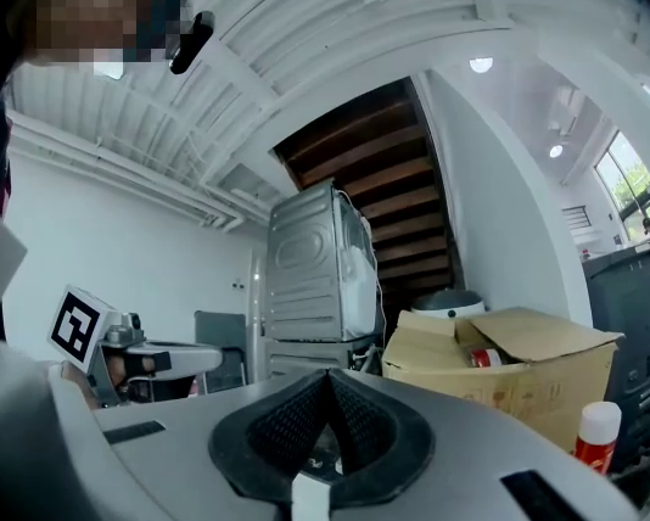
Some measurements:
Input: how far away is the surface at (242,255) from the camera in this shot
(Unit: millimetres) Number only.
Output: 2496
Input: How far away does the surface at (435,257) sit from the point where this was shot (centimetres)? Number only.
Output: 187.2
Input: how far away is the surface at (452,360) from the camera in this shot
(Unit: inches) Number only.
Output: 16.9
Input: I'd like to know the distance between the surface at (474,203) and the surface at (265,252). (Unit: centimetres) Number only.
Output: 265.3
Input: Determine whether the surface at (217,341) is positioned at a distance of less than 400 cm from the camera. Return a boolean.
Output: true
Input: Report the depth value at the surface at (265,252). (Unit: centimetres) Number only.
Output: 281.6
